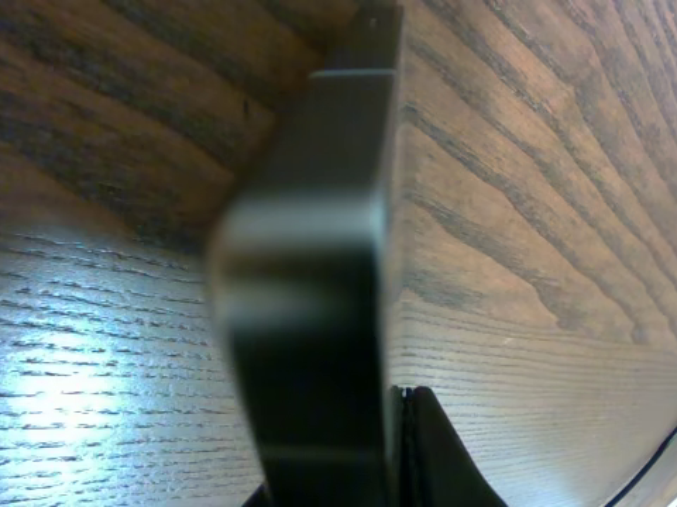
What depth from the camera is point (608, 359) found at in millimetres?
230

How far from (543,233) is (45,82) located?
135 millimetres

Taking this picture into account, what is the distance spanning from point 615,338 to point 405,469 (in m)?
0.20

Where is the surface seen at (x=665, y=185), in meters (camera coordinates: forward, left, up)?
(0.171, -0.129, 0.027)

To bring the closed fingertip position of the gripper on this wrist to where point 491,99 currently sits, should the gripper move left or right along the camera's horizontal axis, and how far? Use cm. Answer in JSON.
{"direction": "right", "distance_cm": 3.0}

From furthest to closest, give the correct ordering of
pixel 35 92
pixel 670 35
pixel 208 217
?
pixel 670 35 > pixel 208 217 > pixel 35 92

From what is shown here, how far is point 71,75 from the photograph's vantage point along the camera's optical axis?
6.8cm

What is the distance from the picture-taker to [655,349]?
26.3 cm

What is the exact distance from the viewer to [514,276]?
0.15 meters

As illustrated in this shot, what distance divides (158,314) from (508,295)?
0.11 meters

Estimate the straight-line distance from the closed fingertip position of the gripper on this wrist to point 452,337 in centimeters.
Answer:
6.0

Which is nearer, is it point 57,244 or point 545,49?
point 57,244

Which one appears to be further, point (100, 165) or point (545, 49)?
point (545, 49)

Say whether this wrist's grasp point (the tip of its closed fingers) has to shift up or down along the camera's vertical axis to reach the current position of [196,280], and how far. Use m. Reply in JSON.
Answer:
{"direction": "up", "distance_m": 0.028}

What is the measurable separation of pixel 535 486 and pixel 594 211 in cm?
19.7

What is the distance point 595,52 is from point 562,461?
25.0cm

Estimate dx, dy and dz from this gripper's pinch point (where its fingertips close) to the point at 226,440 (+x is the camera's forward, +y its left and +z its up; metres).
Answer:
(0.023, 0.035, -0.014)

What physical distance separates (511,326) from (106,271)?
0.13m

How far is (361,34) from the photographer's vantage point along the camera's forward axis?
8.3 centimetres

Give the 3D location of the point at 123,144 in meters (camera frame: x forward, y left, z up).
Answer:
(0.075, 0.034, 0.017)

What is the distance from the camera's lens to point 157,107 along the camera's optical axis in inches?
2.94

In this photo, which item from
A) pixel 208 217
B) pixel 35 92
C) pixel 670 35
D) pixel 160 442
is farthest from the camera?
pixel 670 35

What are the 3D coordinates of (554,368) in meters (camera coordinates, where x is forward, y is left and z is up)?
(0.200, -0.098, -0.052)

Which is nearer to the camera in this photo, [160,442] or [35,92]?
[35,92]

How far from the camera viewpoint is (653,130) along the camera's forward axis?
148 millimetres

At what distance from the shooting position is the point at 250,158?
0.09 m

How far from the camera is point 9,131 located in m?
0.07
